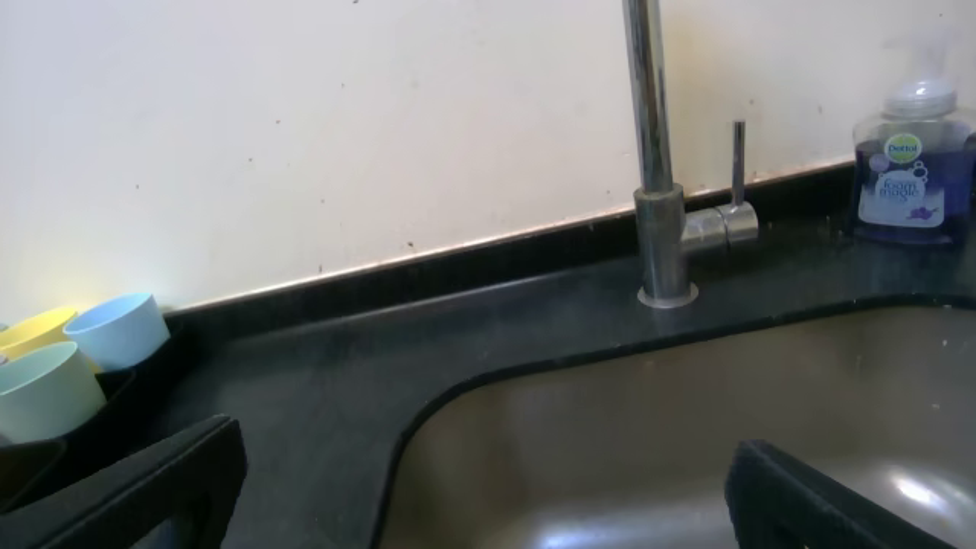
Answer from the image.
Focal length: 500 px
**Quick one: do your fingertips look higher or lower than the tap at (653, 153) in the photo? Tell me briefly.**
The fingertips are lower in the photo.

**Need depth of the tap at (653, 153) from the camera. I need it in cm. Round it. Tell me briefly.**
39 centimeters, roughly.

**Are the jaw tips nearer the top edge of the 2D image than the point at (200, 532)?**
Yes.

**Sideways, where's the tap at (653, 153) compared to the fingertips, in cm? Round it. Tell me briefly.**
Should be 12 centimeters right.

